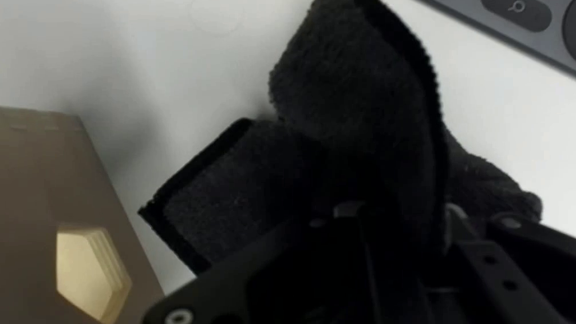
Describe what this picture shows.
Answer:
A black gripper is at a dark, fuzzy cloth on a white surface, with part of a brown object with a cut-out hole on the left and the corner of a grey device with dark buttons at the top right.
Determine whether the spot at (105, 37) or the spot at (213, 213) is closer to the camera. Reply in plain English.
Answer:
It looks like the spot at (213, 213) is nearer.
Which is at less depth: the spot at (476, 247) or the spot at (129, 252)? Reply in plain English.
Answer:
Should be the spot at (476, 247).
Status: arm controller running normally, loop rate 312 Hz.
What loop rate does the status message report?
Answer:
The reported loop rate is 312 Hz.
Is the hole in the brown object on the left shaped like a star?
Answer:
No, the hole has straight sides like a hexagon or pentagon, not a star.
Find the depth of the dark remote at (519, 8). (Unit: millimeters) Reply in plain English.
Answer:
About 182mm from the camera.
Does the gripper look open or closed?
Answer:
It looks closed on the dark cloth, though the cloth hides part of its jaws.
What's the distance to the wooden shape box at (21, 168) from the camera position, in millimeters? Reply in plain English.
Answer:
Depth: 151mm.
